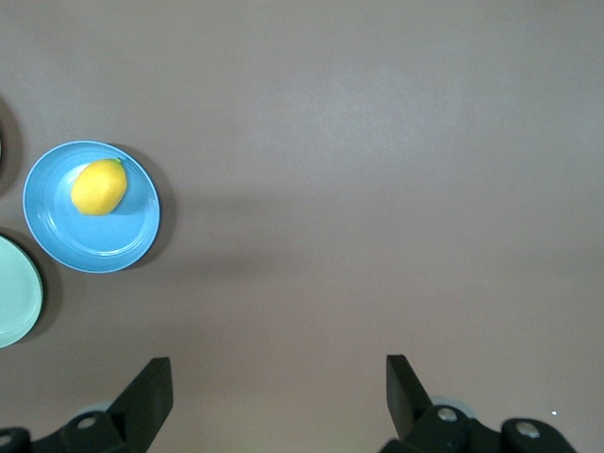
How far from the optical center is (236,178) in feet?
1.86

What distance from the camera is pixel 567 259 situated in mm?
604

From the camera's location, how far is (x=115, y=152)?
0.54 m

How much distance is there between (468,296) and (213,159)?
47.4 cm

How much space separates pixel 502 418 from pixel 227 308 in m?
0.54

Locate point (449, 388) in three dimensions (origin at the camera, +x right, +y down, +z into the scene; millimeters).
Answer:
(258, 285, 644)

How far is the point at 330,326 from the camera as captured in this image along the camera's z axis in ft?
2.02

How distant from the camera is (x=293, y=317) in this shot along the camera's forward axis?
0.61 m

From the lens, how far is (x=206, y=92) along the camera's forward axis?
54.2 cm

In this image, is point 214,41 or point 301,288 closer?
point 214,41

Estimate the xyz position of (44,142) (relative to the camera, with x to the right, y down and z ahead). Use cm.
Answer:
(-39.5, -13.1, 55.0)

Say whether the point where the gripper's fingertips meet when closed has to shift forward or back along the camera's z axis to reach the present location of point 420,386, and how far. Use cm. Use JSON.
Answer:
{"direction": "back", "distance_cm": 4.1}

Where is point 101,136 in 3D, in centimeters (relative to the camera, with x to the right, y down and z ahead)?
(-30.8, -13.9, 55.1)

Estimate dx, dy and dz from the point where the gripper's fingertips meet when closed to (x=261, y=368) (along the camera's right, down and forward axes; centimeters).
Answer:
(-6.2, 18.2, 46.4)

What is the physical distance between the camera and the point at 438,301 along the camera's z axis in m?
0.61

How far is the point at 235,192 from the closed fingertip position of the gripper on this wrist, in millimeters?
434

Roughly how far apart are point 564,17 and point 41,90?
0.78 metres

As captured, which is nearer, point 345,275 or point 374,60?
point 374,60

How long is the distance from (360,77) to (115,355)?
0.60 meters

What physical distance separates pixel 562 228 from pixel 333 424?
1.686 feet

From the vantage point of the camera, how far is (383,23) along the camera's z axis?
53.0 cm

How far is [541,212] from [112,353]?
29.53 inches

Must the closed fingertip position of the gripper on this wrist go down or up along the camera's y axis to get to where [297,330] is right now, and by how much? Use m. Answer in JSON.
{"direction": "down", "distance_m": 0.114}

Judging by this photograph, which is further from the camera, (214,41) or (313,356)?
(313,356)

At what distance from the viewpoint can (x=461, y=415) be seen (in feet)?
0.34
